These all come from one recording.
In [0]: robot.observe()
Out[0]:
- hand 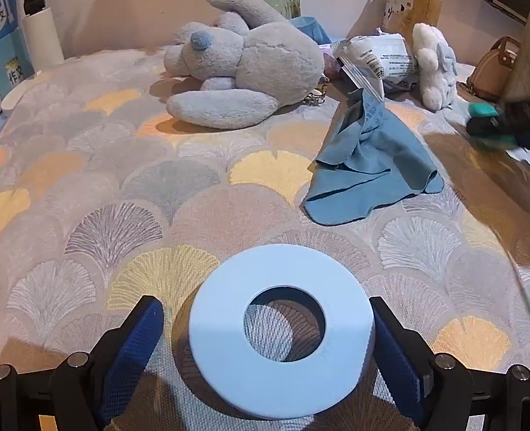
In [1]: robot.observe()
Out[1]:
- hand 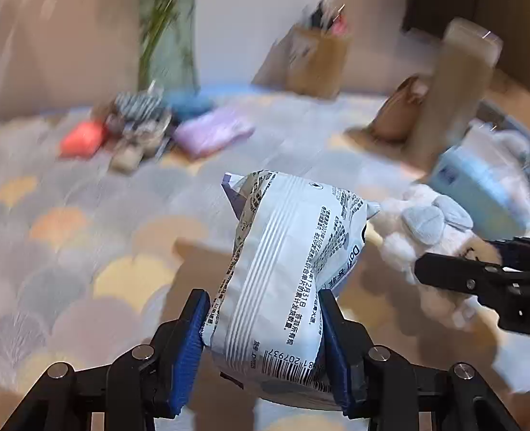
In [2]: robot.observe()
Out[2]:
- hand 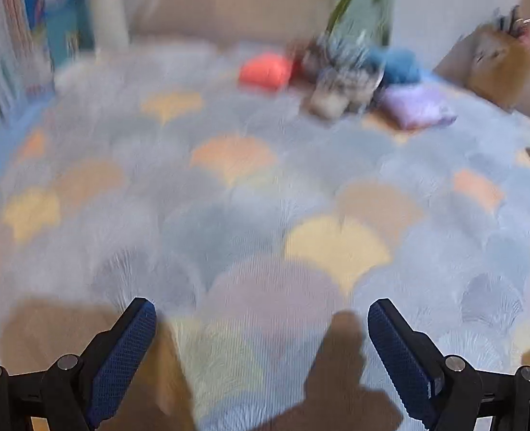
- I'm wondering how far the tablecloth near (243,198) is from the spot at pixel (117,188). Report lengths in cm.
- 7.7 centimeters.
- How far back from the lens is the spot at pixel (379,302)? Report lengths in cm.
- 10.4 centimeters.
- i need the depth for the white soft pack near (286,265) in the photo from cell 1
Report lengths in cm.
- 9.4 centimeters.
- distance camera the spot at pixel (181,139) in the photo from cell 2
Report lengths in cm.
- 19.4 centimeters.
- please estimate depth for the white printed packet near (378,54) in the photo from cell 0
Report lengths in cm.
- 20.9 centimeters.
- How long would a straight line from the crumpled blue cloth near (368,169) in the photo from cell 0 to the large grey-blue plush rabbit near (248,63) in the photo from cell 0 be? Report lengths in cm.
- 11.2 centimeters.
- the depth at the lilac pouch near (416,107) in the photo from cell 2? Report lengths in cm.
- 21.4 centimeters.
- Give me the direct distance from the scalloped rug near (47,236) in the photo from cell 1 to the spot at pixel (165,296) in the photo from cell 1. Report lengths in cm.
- 11.5 centimeters.
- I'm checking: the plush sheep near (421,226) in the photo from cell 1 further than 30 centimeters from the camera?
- No.
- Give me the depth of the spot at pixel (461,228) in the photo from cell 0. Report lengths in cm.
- 14.8 centimeters.
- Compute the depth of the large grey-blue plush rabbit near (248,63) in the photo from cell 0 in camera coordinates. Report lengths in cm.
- 19.3 centimeters.
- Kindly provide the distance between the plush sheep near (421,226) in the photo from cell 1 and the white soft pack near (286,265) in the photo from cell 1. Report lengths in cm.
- 10.0 centimeters.
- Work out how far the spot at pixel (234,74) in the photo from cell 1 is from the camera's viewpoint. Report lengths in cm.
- 44.6 centimeters.
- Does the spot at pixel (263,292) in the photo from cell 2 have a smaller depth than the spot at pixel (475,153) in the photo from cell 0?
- Yes.
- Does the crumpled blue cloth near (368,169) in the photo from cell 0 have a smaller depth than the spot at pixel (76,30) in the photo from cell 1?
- Yes.
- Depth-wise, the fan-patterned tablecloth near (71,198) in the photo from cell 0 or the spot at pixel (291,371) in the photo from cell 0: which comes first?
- The spot at pixel (291,371) in the photo from cell 0.
